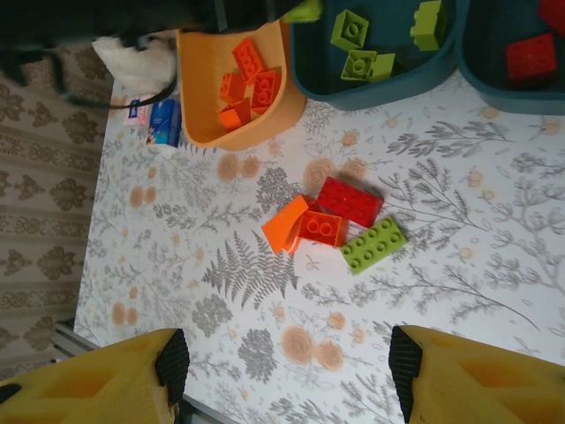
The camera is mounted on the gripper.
1. Quick one: depth of the orange tub near x=199, y=106 (cm)?
46.9
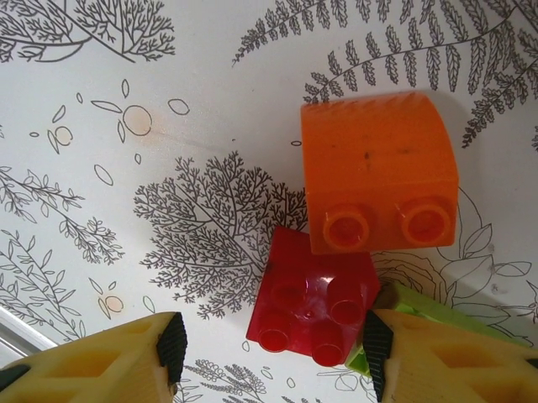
2. Quick one: depth of the red lego near x=315, y=297 (cm)?
9.1
